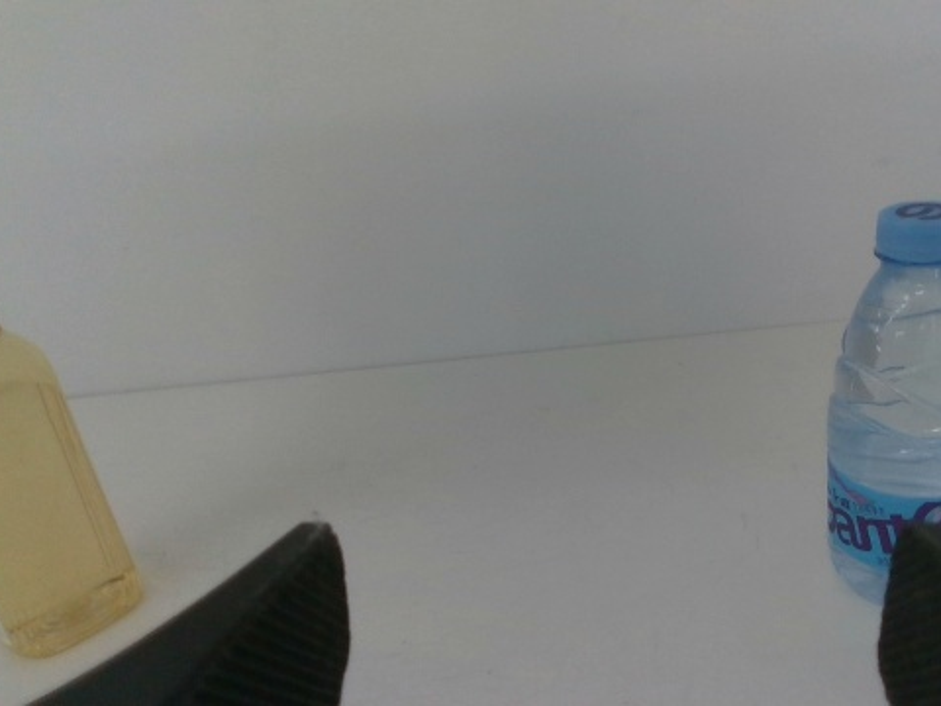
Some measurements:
[INFO] the bottle near (x=914, y=401) left/right of gripper: right
[INFO] forward reach from the jaw tips to the bottle near (x=914, y=401) (cm): 21
